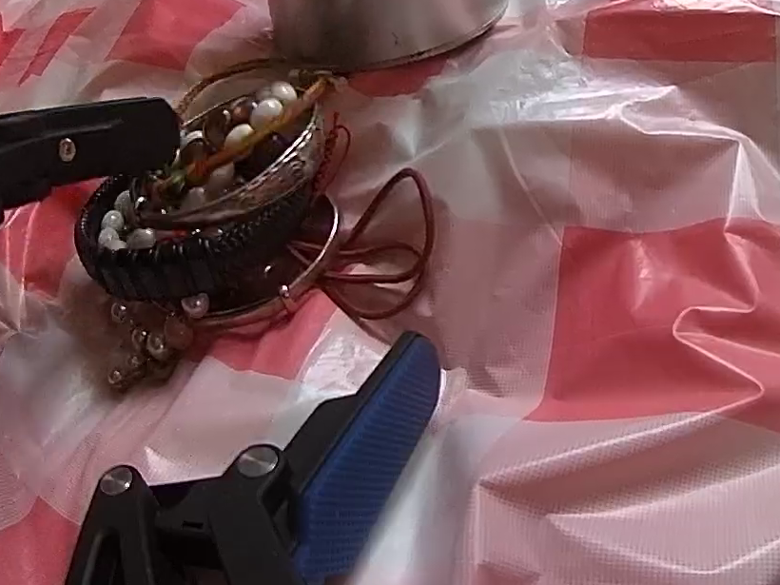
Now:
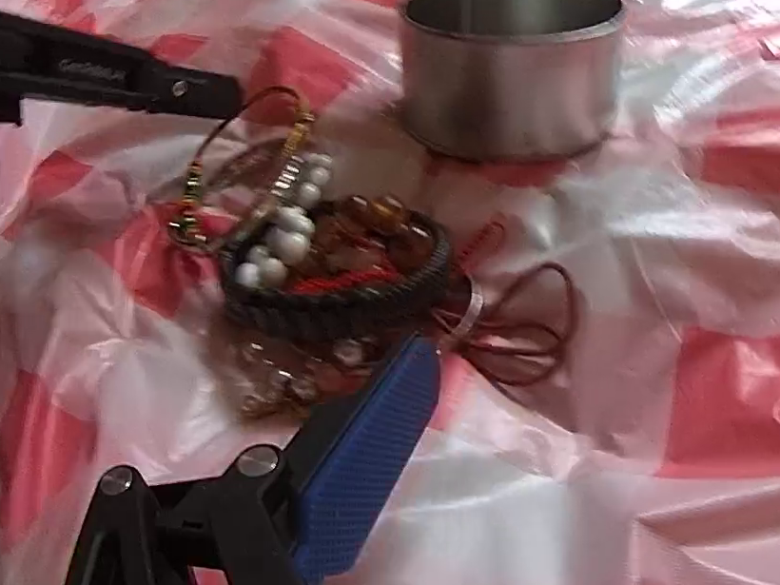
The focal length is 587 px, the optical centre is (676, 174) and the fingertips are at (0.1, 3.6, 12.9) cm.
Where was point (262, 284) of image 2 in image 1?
[117, 242]
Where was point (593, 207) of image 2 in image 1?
[461, 102]
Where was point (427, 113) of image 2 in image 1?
[292, 28]
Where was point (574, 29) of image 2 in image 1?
out of view
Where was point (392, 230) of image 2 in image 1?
[245, 161]
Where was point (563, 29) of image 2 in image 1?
out of view
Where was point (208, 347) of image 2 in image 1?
[82, 321]
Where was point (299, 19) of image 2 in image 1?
out of view
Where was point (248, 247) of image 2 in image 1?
[110, 206]
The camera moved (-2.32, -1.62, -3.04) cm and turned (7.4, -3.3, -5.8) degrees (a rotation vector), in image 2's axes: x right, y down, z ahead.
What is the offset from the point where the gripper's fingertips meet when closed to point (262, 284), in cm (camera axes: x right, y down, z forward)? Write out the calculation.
Match in image 1: (117, 242)
Lens distortion: too large to triangulate
Depth by eye ~ 13.6 cm
Right of the camera ~ -11.9 cm
Down from the camera ~ 3.2 cm
From the fingertips = (right, down, depth) - fingertips = (-11.9, 3.2, 13.6) - (0.1, 3.6, 12.9) = (-12.0, -0.4, 0.7) cm
Is that point where the fingertips would close? no
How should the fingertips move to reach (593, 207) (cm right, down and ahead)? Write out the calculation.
Match in image 1: (461, 102)
Lens distortion: too large to triangulate
Depth by eye ~ 19.1 cm
Right of the camera = (x - centre x) * depth / focal length = (593 - 676) * 19.1 / 587 = -2.7 cm
Down from the camera = (y - centre y) * depth / focal length = (207 - 174) * 19.1 / 587 = 1.1 cm
From the fingertips = (right, down, depth) - fingertips = (-2.7, 1.1, 19.1) - (0.1, 3.6, 12.9) = (-2.8, -2.5, 6.2) cm
Is that point where the fingertips would close? no
